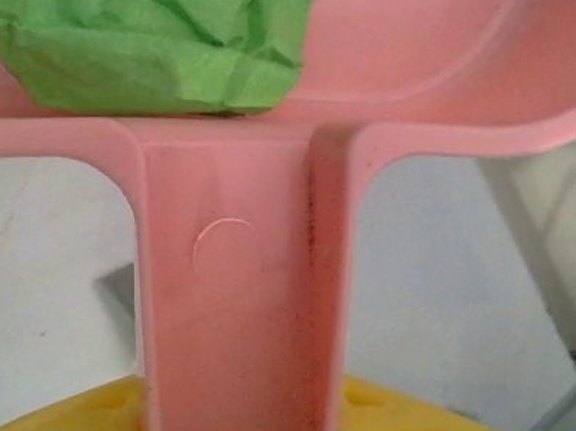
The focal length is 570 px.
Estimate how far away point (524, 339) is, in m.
0.632
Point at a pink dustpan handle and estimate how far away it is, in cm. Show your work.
Location: (244, 219)
Edge pixels: (141, 326), (343, 339)
Apparent size = √((343 − 141)² + (339 − 326)²) = 202 px
True size ≈ 2.4 cm
Depth = focal length × true size / apparent size = 570 × 2.4 / 202 = 6.8 cm
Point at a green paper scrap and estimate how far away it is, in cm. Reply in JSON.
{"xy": [160, 0], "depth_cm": 7.8}
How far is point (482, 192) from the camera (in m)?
0.666
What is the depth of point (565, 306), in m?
0.715
